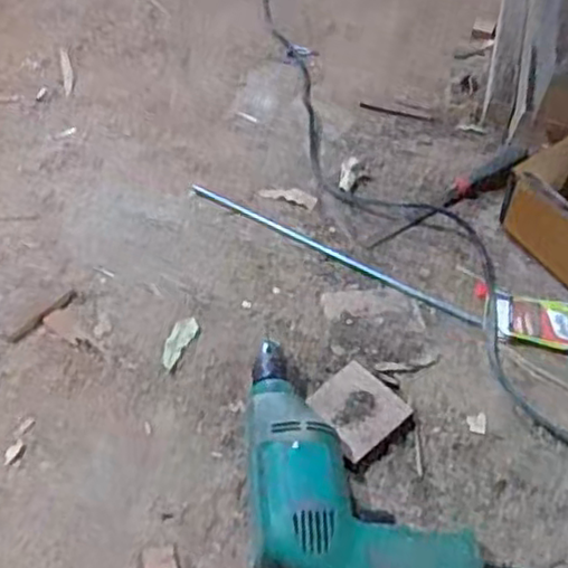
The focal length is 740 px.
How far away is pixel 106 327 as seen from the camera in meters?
0.805

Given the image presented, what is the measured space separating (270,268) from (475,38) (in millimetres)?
706

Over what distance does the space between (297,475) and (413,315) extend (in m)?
0.261

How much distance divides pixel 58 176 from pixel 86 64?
0.303 m

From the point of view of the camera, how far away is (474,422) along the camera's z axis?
71.9 centimetres

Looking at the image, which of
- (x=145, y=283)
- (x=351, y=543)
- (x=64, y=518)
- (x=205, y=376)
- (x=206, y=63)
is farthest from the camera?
(x=206, y=63)

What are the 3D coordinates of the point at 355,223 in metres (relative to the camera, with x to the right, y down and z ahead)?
(0.087, -0.074, 0.903)

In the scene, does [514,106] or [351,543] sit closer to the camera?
[351,543]

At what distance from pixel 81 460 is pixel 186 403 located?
0.351 feet

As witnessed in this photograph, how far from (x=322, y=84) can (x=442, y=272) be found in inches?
17.46

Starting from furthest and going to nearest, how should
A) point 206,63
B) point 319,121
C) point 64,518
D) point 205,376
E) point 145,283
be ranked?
point 206,63, point 319,121, point 145,283, point 205,376, point 64,518

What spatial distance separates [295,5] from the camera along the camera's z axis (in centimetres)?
136.2

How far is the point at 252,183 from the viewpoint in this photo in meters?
0.959

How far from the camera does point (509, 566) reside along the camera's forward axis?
62.4 centimetres

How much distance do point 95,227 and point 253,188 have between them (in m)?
0.199

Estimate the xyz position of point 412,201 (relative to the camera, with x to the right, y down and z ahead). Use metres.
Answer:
(0.162, -0.104, 0.930)

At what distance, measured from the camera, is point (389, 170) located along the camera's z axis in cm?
97.1

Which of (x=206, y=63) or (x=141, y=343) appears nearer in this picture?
(x=141, y=343)

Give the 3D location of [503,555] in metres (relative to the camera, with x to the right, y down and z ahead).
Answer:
(0.187, 0.231, 0.630)

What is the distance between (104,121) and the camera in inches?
42.86

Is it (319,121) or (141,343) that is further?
(319,121)

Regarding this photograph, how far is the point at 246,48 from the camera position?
4.071 ft

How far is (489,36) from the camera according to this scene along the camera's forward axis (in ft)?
4.241
